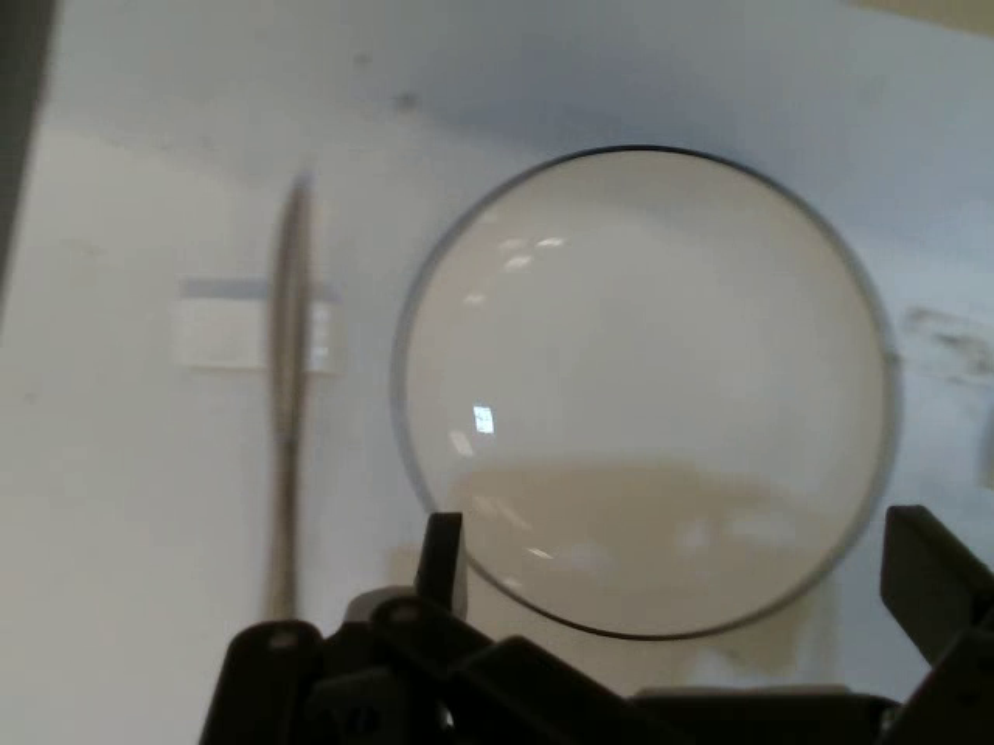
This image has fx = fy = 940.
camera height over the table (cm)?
The camera is at 38.2 cm.
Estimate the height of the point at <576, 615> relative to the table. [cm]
Its height is 1.5 cm.
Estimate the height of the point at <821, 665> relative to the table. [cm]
It's 0.0 cm up.
